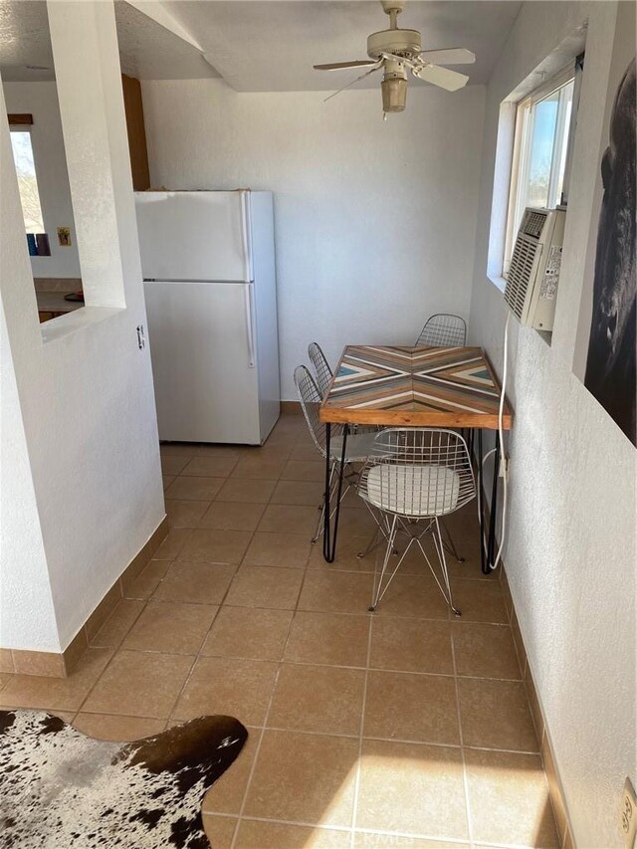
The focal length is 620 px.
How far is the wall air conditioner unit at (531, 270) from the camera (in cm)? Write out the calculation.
Edge pixels: (541, 208), (527, 327)
Real span: about 37.8 cm
Apparent span = sqrt((541 - 527)^2 + (327 - 208)^2) = 120 px
Depth = focal length * real span / apparent span = 620 * 37.8 / 120 = 195.3 cm
